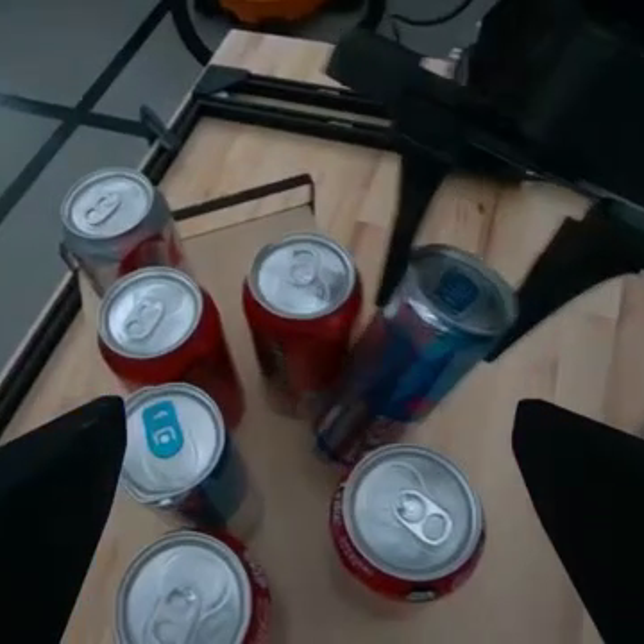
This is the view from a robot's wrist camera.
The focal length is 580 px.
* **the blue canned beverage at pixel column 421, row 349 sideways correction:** right: 2 in
